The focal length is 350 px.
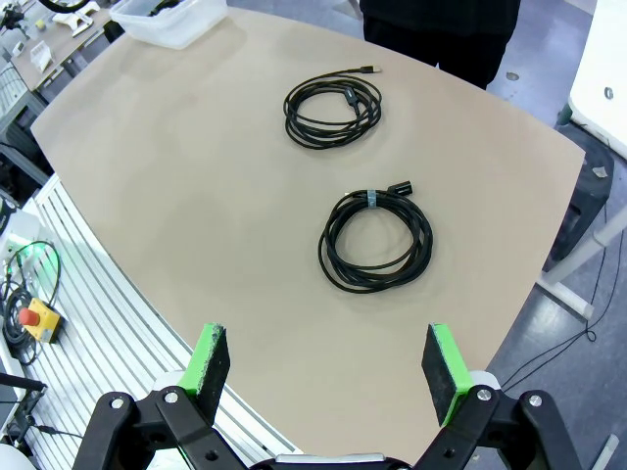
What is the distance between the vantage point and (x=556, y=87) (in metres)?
1.59

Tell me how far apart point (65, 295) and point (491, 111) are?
95.0 cm

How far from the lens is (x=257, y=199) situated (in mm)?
503

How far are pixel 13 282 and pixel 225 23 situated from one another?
2.763 feet

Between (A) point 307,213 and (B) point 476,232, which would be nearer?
(B) point 476,232

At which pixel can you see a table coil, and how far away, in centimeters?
[374,240], 44.8 centimeters

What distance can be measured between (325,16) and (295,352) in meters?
2.48

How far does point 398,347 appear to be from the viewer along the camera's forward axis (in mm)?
391

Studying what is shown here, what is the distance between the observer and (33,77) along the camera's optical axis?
1271 mm

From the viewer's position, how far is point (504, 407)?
0.09 meters

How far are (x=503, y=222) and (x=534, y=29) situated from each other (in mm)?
2380

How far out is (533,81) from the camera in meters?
1.62

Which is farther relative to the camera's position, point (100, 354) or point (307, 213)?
point (100, 354)

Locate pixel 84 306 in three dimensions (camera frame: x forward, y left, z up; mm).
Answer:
(655, 507, -140)

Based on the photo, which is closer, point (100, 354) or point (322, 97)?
point (322, 97)

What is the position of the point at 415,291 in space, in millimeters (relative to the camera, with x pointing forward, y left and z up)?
(414, -121, -58)

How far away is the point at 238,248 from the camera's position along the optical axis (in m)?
0.48

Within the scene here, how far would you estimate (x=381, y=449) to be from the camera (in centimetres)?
34.7
